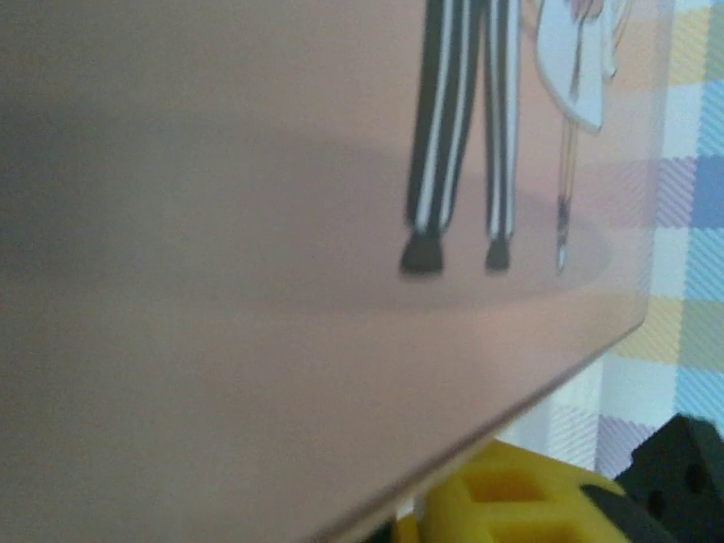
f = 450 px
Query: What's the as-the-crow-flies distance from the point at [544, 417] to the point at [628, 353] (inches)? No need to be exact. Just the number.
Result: 12
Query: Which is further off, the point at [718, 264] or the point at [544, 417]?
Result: point at [718, 264]
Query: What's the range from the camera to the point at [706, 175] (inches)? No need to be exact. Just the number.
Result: 21
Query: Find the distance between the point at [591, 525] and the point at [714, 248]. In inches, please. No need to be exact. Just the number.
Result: 25
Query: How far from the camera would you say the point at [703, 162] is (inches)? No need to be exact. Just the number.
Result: 21
